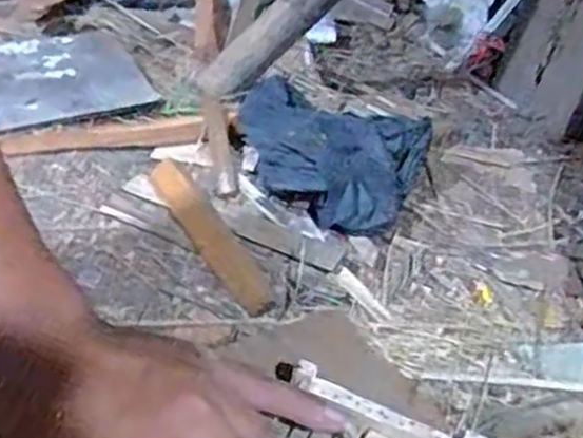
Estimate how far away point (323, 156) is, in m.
0.911
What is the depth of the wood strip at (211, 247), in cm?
81.8
